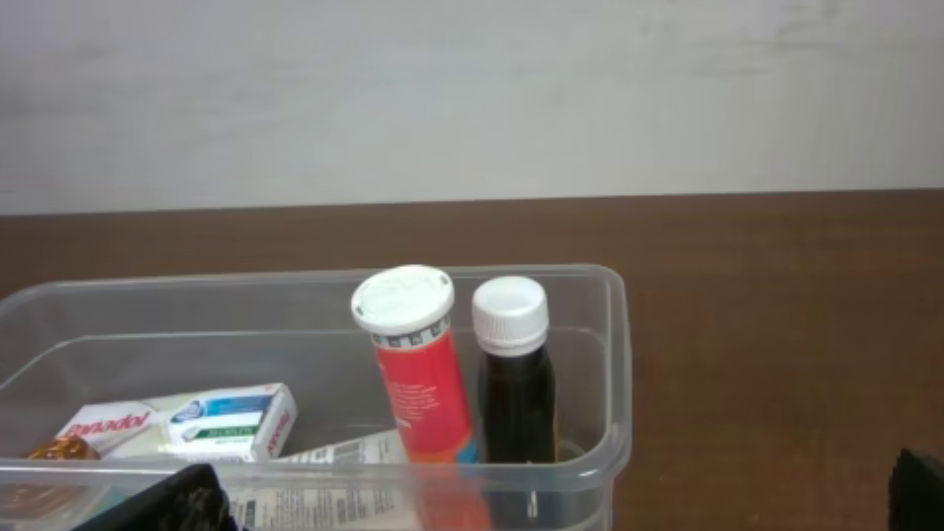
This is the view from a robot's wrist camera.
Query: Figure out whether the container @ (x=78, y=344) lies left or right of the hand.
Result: left
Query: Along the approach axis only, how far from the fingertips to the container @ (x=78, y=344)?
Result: about 23.7 cm
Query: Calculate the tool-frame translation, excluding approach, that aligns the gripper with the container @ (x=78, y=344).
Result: left 26.0 cm and down 12.1 cm
